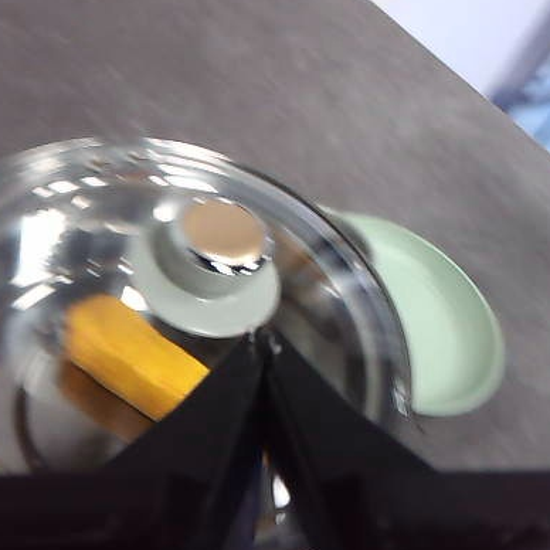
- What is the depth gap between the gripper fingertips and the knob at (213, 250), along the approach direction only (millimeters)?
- ~124 mm
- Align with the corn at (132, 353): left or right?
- left
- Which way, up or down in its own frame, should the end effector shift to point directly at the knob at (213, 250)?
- down
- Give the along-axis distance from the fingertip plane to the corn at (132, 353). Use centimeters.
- ~15.0 cm
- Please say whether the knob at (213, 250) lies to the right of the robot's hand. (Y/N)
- N
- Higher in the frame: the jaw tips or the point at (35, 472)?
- the jaw tips
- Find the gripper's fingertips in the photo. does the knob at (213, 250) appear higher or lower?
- higher
